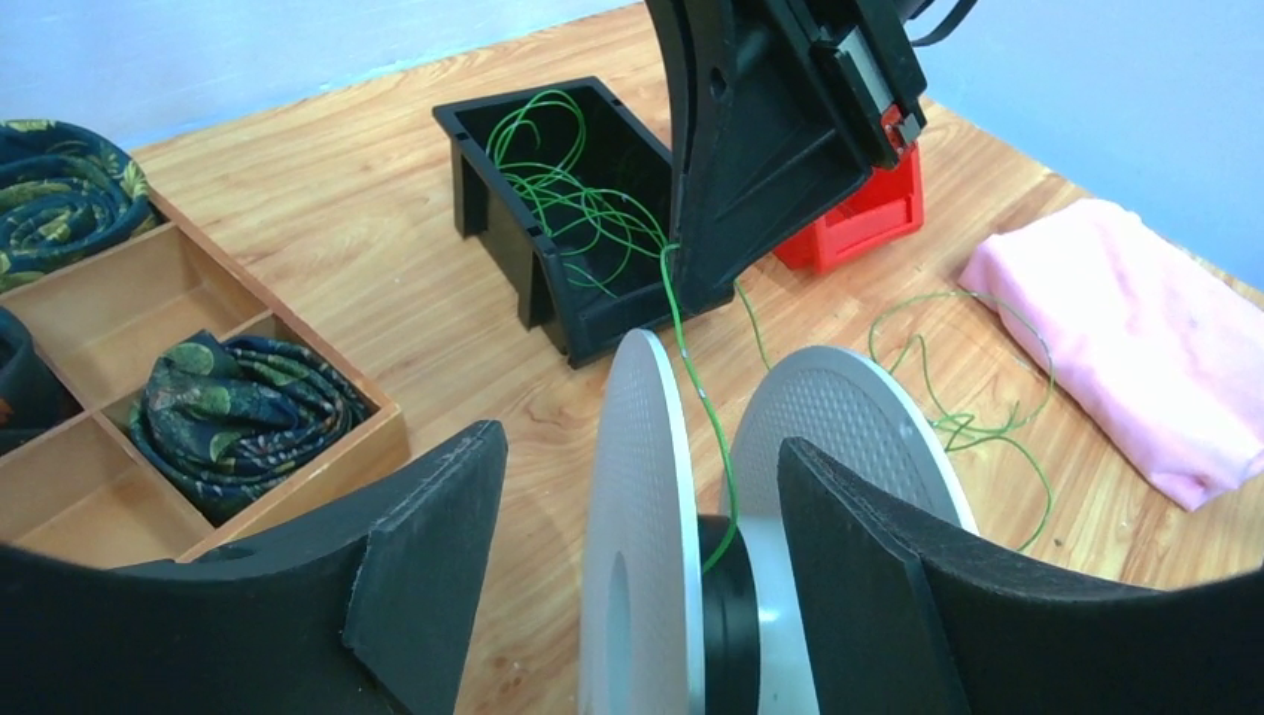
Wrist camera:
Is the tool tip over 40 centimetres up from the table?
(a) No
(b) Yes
a
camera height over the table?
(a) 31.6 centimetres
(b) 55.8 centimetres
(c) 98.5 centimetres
a
